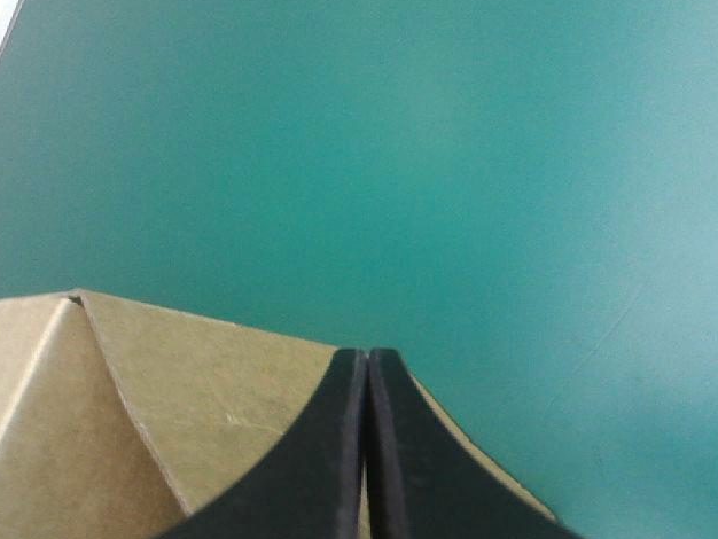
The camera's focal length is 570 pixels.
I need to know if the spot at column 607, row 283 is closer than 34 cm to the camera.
yes
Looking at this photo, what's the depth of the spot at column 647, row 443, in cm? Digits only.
23.7
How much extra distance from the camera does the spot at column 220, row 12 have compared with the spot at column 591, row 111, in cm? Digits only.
19.3
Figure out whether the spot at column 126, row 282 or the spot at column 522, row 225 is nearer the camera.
spot at column 522, row 225
